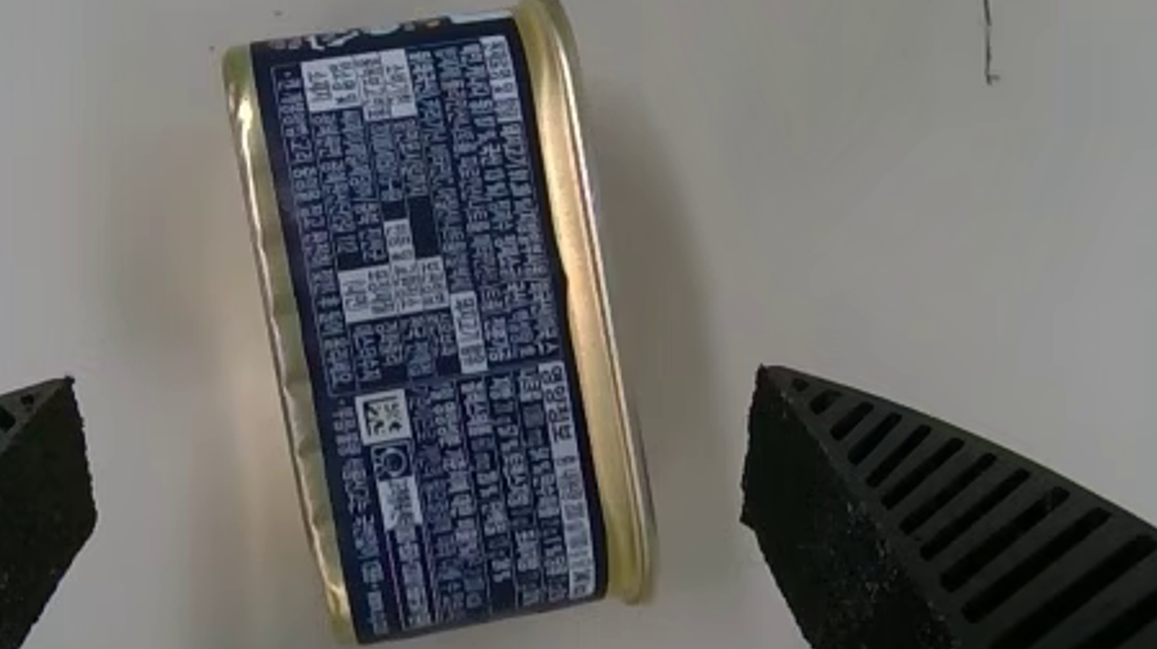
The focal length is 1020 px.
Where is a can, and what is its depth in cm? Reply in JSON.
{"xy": [411, 153], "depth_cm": 14.3}
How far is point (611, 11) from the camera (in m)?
0.209
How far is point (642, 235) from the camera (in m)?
0.212
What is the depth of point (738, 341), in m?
0.216
